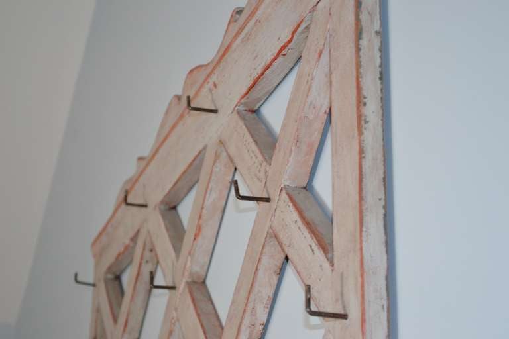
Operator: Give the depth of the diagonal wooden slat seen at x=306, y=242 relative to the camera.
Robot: 71.9 cm
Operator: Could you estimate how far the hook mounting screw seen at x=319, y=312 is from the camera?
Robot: 66.9 cm
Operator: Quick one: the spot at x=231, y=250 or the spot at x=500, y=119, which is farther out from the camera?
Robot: the spot at x=231, y=250
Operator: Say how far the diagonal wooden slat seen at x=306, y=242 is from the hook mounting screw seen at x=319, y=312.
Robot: 6.8 cm
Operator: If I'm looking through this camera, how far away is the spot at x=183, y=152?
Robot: 95.2 cm
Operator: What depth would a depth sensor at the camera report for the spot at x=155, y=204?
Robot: 100.9 cm
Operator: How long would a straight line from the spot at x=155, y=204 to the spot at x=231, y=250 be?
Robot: 15.2 cm
